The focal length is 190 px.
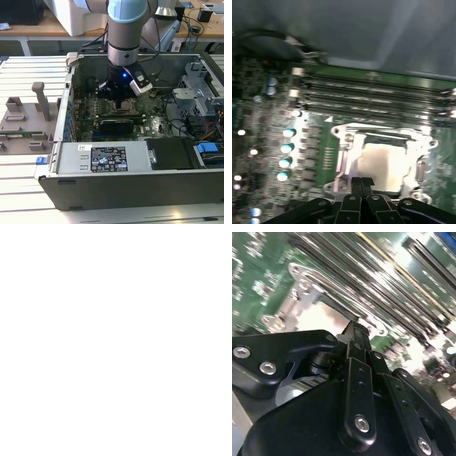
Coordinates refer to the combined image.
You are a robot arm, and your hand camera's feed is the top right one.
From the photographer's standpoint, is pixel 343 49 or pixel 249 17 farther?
pixel 343 49

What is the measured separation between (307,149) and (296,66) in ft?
0.27

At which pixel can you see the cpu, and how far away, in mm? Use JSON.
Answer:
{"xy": [382, 164], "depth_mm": 173}

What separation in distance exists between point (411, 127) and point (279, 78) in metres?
0.14

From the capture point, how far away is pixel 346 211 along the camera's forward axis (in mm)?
93

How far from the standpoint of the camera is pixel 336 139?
0.18m

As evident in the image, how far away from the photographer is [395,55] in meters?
0.15

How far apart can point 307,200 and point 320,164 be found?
0.124 feet

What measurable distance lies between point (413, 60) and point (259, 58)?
0.15 metres

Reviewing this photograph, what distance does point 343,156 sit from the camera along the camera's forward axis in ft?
0.59

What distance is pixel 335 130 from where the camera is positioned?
18.5 cm

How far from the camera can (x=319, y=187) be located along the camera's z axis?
0.18 metres

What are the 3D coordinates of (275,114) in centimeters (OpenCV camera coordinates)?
(-6.9, 0.3, 18.8)

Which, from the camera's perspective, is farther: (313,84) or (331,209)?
(313,84)

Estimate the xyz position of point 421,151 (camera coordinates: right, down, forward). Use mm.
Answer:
(74, 38, 175)

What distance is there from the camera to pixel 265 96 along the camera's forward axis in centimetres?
19.0

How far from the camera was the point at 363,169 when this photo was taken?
0.572ft

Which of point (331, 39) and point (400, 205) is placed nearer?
point (400, 205)
